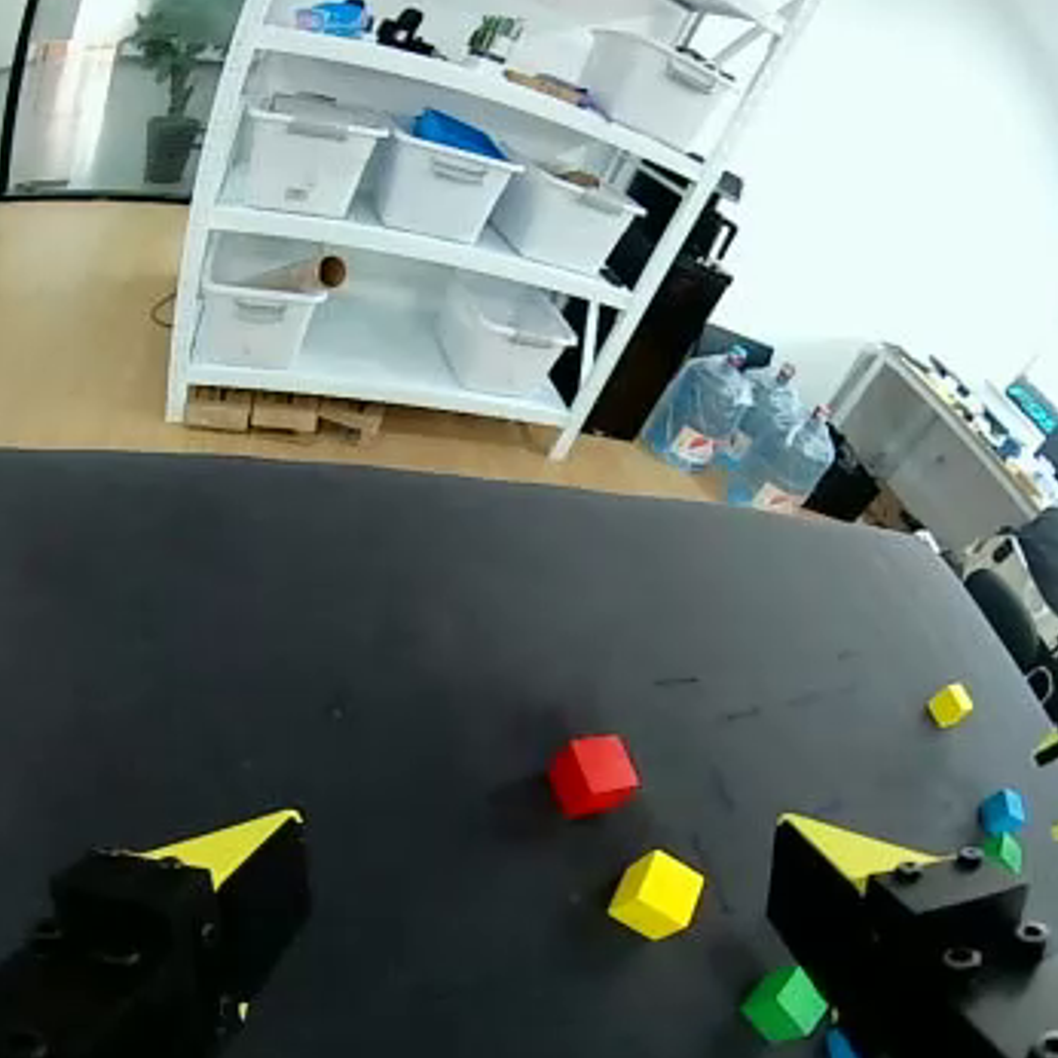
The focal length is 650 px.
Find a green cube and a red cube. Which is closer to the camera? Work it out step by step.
Green cube: at (784, 1004), depth: about 24.5 cm
Red cube: at (591, 775), depth: about 29.8 cm
Depths: 24.5 < 29.8
Closer: green cube
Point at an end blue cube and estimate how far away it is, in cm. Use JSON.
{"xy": [1001, 817], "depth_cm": 42.9}
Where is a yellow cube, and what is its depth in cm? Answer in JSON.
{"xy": [662, 888], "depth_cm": 26.9}
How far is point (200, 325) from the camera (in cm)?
124.3
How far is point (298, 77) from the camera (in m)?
1.126
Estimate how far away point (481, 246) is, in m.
1.302
